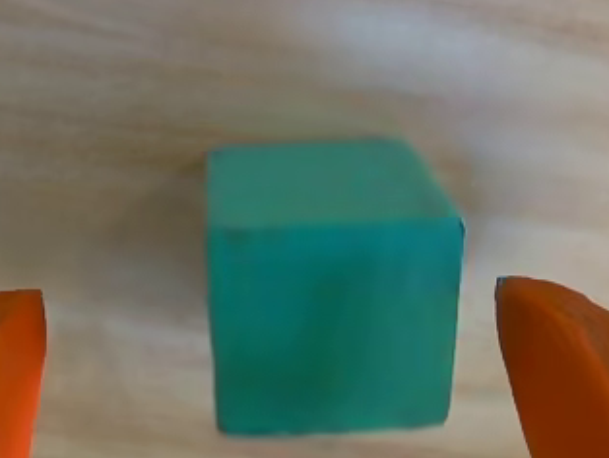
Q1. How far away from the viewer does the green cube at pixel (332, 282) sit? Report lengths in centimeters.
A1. approximately 11.9 cm

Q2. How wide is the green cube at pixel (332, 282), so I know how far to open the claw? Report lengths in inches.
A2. approximately 1.6 in

